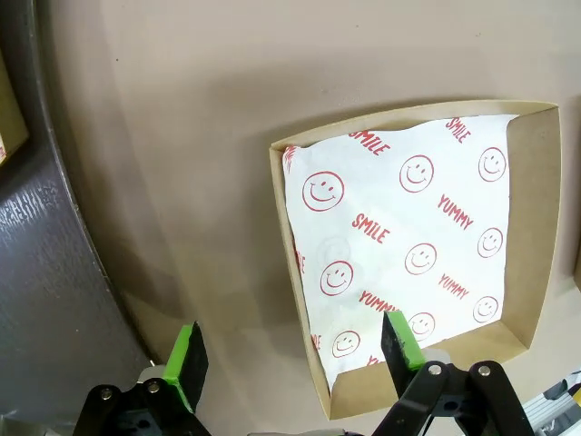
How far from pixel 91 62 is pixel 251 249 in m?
0.11

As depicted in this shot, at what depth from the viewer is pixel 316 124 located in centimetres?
13.2

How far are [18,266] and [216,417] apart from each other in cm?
15.4

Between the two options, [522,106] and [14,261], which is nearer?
[522,106]

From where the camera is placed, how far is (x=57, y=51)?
10.9 cm

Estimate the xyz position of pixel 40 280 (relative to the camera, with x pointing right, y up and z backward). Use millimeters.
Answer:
(-137, -32, -142)

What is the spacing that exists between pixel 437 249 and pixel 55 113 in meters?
0.20

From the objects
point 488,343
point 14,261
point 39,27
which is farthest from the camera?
point 488,343

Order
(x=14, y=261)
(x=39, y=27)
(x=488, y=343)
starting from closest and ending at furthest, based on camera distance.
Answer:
1. (x=39, y=27)
2. (x=14, y=261)
3. (x=488, y=343)

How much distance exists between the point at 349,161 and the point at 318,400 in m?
0.15

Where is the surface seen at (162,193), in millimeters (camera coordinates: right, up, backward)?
(-55, 13, -136)

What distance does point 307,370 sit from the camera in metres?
0.17

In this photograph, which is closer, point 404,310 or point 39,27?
point 39,27

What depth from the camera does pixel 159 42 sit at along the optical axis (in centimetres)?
11.5

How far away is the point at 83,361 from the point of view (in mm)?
161

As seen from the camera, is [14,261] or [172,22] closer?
[172,22]

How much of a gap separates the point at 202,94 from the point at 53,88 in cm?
7.5

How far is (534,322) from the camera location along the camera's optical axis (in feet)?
0.48

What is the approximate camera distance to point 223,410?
183mm

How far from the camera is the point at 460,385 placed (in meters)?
0.09

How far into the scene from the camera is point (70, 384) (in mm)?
168

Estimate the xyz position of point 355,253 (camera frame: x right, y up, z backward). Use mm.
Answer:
(31, -15, -152)

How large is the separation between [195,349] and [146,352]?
66mm
